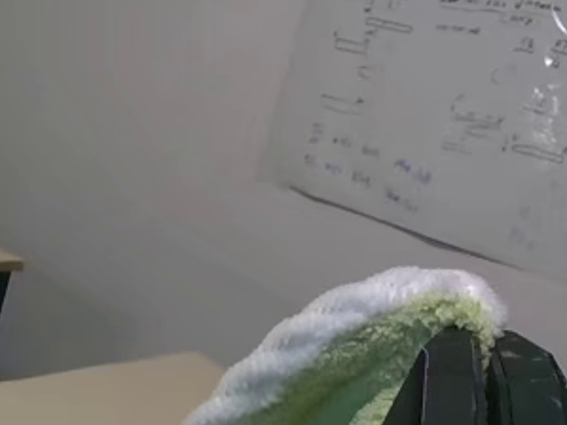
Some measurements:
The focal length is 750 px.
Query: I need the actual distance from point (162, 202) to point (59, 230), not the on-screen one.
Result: Around 27 cm.
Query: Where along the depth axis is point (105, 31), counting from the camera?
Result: Around 152 cm.
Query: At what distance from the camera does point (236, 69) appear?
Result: Around 136 cm.
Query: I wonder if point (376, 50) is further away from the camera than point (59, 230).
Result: No.
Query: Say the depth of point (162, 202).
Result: Around 144 cm.
